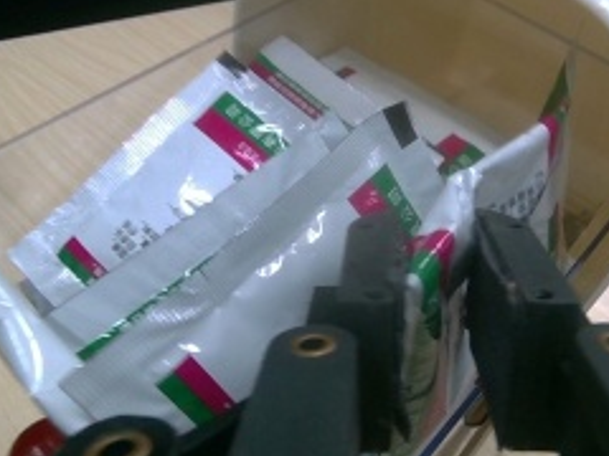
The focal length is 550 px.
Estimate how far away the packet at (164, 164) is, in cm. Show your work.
Actual size ≈ 8.2 cm
Edge pixels: (18, 267), (272, 90)
Apparent size = √((272 - 18)² + (267 - 90)²) = 310 px
Distance = focal length × actual size / apparent size = 550 × 8.2 / 310 = 14.5 cm
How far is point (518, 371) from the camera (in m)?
0.07
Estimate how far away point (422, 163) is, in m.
0.14
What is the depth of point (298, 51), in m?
0.18
